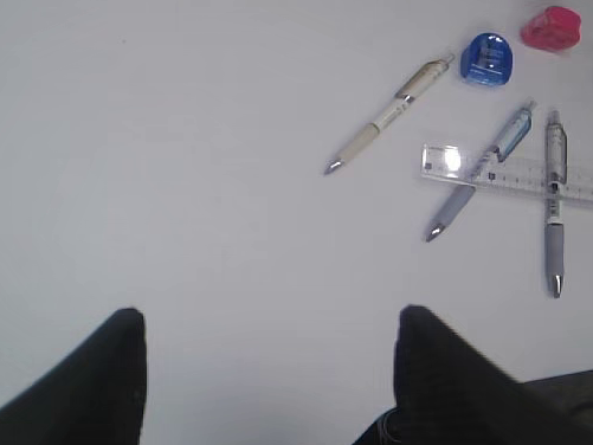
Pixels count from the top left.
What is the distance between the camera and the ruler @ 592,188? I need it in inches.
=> It's 18.0 inches away.
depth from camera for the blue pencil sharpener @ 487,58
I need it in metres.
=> That's 0.466 metres.
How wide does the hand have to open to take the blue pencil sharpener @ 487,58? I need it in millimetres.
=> Looks like 39 millimetres.
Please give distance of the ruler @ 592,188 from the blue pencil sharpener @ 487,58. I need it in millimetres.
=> roughly 130 millimetres
